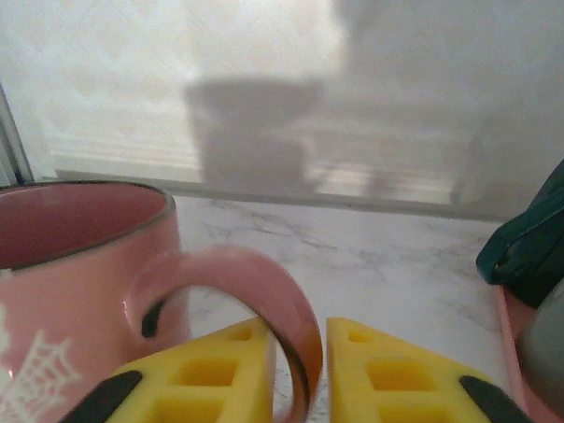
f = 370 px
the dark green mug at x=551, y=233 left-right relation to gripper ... right
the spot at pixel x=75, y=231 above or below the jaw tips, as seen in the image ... above
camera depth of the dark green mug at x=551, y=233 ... 24 centimeters
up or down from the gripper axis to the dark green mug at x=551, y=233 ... down
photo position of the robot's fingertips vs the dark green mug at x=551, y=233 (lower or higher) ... lower
